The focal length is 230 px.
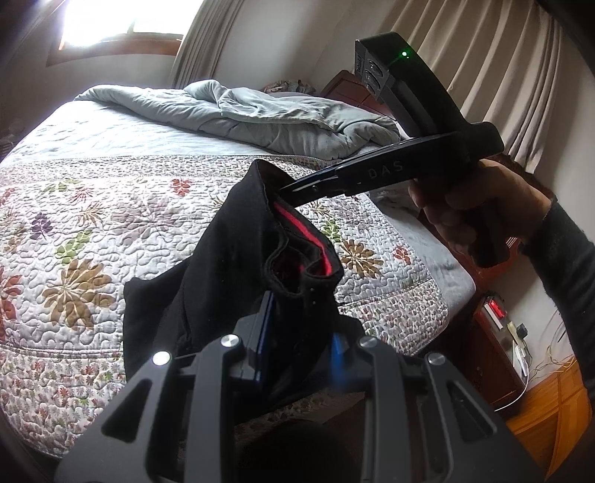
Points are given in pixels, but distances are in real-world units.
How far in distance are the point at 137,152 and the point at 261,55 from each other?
66.13 inches

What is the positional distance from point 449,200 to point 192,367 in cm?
17.1

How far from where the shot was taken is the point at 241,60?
144.5 cm

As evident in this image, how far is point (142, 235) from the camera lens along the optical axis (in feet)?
1.12

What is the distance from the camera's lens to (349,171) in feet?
0.38

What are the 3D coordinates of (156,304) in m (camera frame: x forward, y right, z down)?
(0.239, -0.177, 0.074)

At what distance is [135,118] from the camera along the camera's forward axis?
2.500ft

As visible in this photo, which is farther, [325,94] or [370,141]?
[325,94]

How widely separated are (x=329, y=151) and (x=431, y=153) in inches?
31.77

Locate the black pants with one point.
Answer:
(238,238)

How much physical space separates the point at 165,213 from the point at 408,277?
59.2 cm

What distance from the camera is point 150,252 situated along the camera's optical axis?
326 mm

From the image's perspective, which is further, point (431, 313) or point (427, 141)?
point (431, 313)

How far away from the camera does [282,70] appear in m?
1.72

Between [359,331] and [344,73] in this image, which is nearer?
[359,331]

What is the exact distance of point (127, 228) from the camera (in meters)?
0.34

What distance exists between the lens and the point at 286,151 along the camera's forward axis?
2.816ft

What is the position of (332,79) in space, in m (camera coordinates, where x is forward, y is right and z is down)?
(1.575, 0.289, -1.422)
